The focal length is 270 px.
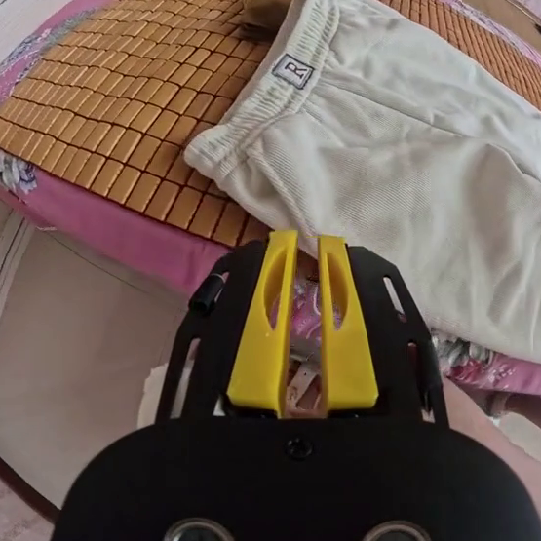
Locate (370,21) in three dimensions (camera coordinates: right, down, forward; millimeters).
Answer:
(132, -349, 264)

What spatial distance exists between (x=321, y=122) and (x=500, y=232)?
232 millimetres

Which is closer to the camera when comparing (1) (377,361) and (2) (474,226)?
(1) (377,361)

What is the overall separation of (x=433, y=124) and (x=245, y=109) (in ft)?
0.734

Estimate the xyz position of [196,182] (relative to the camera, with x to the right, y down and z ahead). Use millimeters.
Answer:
(-75, -85, 259)

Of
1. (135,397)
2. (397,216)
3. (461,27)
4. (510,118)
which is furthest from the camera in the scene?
(135,397)

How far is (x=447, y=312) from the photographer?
0.220 metres

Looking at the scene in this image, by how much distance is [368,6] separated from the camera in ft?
0.890

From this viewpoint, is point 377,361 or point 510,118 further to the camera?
point 510,118

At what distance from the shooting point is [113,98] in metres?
0.277

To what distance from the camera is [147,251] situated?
26.6cm

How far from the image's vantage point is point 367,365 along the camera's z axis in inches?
2.70

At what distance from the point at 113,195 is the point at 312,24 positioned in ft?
1.050

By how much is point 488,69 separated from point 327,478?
73.4 cm

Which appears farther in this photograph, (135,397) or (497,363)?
(135,397)

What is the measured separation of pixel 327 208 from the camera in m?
0.224

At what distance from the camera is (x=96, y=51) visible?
29.3 cm

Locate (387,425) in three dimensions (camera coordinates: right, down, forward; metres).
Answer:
(0.024, 0.035, 0.052)

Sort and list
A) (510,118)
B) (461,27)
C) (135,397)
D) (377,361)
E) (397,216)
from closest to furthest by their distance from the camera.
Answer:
1. (377,361)
2. (397,216)
3. (510,118)
4. (461,27)
5. (135,397)

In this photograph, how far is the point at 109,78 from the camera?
0.285 metres

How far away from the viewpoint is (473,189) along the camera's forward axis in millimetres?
234

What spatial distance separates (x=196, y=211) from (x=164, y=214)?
1.25 inches

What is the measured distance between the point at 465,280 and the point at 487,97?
0.345 metres
